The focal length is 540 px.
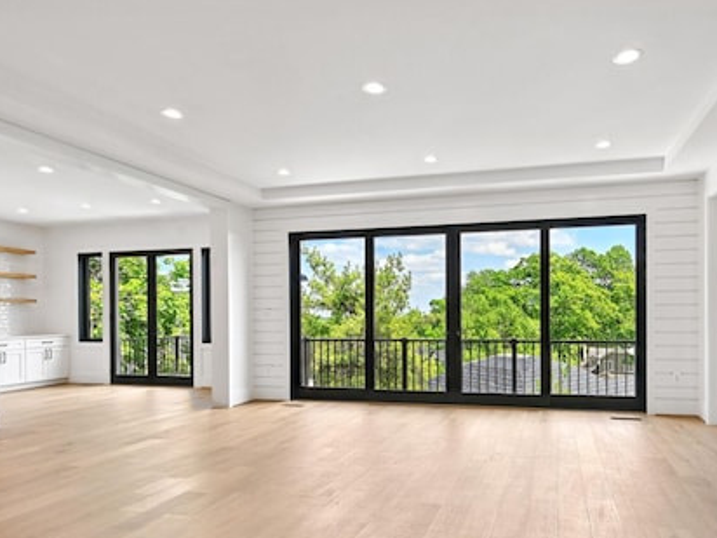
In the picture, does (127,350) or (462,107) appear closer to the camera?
(462,107)

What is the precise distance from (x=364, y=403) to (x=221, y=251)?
274cm

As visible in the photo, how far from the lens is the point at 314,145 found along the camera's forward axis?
210 inches

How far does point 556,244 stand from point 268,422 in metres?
3.93

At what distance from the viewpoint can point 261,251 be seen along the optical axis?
780 centimetres

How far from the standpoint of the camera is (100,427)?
231 inches

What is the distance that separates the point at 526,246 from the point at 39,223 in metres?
8.27

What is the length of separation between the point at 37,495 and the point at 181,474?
2.80 feet

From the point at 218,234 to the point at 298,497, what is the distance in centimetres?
470

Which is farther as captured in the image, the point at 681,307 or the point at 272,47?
the point at 681,307

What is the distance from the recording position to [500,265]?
6.58 m

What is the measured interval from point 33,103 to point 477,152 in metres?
3.67

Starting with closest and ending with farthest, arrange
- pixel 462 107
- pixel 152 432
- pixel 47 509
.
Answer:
pixel 47 509
pixel 462 107
pixel 152 432

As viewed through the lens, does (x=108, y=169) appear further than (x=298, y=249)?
No

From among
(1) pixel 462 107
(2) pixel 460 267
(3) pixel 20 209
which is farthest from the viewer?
(3) pixel 20 209

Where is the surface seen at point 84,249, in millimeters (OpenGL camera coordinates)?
(-4674, 290, -10038)

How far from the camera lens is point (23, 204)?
8.37 metres

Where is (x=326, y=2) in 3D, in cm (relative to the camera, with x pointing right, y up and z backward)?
(-15, 136, -293)

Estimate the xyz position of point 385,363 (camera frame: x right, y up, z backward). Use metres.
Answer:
(0.38, -1.27, -7.16)

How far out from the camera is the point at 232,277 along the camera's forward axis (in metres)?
7.39

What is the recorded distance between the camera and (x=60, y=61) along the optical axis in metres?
3.75

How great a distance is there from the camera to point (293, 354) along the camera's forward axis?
7586mm

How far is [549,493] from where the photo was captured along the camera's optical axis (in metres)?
3.24
